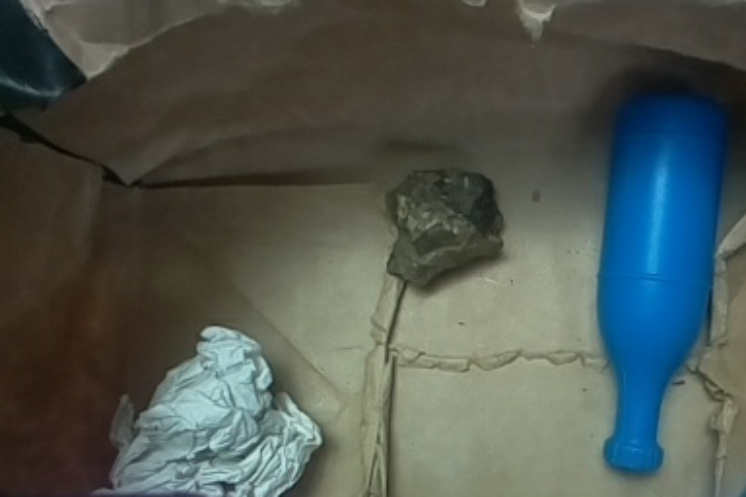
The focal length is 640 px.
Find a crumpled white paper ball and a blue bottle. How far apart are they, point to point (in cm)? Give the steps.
Crumpled white paper ball: at (218, 426), depth ≈ 17.2 cm
Blue bottle: at (661, 253), depth ≈ 18.3 cm
Difference across the image ≈ 13.2 cm
Depth difference = 18.3 − 17.2 = 1.1 cm
Straight-line distance = √(difference across the image² + depth difference²) = √(13.2² + 1.1²) = 13.2 cm
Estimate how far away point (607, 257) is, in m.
0.19
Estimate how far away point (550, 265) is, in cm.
21.4
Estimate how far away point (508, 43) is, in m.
0.19
